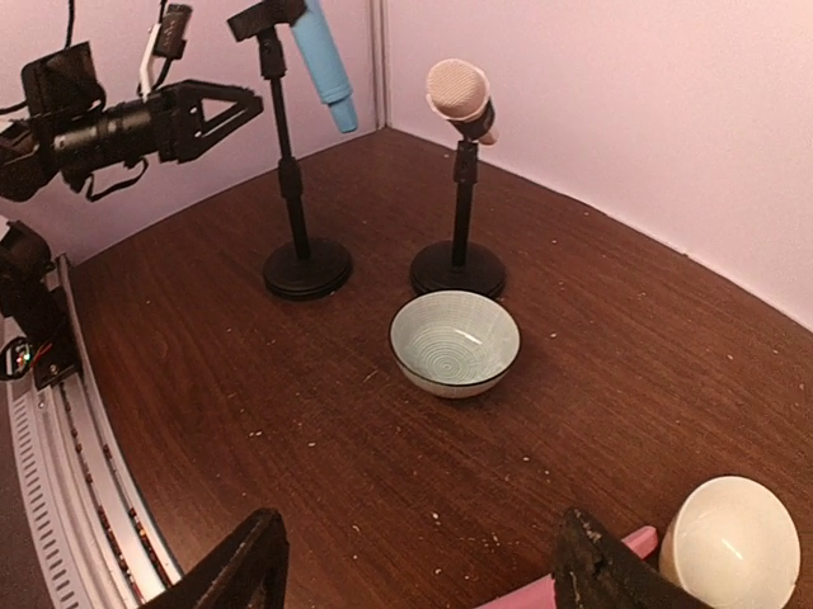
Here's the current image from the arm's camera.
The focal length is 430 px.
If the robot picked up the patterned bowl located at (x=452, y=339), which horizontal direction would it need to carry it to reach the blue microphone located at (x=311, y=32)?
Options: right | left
left
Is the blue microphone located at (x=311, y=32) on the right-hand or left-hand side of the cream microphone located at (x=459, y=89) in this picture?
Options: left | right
left
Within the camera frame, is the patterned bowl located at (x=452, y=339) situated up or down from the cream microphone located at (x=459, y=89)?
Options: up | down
down
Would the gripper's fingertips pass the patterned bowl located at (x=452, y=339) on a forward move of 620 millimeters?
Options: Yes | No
Yes
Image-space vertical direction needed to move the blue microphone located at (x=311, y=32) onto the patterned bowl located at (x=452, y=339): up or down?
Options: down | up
down
